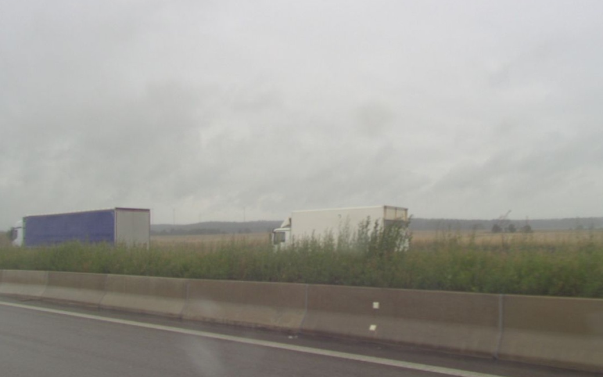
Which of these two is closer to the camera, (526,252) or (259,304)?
(526,252)

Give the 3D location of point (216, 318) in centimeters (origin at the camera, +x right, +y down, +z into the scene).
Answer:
(-168, 252, 1138)

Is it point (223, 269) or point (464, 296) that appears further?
point (223, 269)

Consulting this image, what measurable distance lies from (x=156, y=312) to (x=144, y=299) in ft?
2.10

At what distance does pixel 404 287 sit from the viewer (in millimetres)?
8900

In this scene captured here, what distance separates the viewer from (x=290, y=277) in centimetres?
1073

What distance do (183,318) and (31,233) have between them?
1468 inches

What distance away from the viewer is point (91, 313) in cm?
1448

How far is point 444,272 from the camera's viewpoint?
885 centimetres

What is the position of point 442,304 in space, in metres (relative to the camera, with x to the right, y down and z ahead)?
(2.04, 1.62, 8.29)

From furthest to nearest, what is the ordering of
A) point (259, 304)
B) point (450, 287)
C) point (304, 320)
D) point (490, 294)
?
point (259, 304) > point (304, 320) > point (450, 287) > point (490, 294)

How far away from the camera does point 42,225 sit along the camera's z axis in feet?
142

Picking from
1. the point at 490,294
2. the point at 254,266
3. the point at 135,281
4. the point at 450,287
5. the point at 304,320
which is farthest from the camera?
the point at 135,281

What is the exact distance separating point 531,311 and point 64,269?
44.6ft

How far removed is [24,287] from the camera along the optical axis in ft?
59.5

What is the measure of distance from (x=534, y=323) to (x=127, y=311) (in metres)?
9.50

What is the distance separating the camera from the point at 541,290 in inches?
297

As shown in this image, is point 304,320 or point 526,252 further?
point 304,320

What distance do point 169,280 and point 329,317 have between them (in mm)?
4784

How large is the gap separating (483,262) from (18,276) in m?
15.5

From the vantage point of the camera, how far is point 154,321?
12564mm

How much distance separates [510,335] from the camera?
7498 mm

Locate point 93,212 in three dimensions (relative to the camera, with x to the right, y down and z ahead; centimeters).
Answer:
(-1384, 160, 3839)
